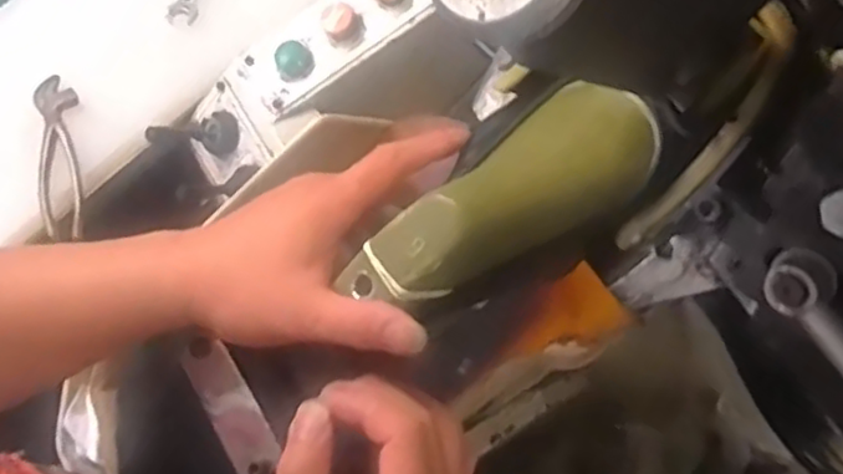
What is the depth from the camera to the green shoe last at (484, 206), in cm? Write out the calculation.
Opposite edges: (389, 303), (645, 102)
Physical size across the line of sight ~ 16.1 cm
Size in pixels = sqrt((645 - 389)**2 + (303 - 102)**2) = 325 px
Focal length ~ 780 px
Distance from the camera = focal length * physical size / size in pixels = 780 * 16.1 / 325 = 38.6 cm
